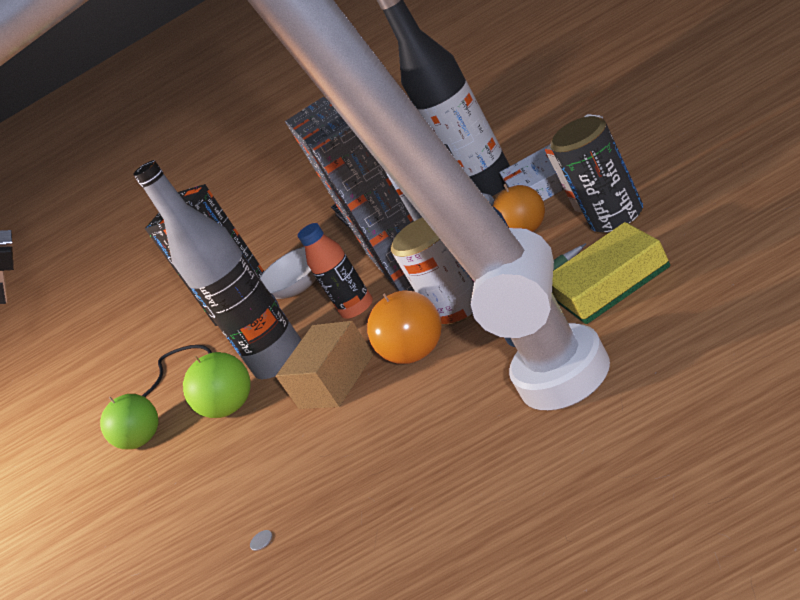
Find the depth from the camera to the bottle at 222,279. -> 131 centimeters
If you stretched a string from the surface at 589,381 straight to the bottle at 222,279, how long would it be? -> 49 centimeters
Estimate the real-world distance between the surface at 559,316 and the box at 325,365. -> 31 centimeters
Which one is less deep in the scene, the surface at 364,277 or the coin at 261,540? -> The coin at 261,540
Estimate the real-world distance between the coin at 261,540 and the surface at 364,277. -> 46 centimeters
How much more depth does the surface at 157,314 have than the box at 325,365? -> 49 centimeters
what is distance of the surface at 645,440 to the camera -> 96 centimeters
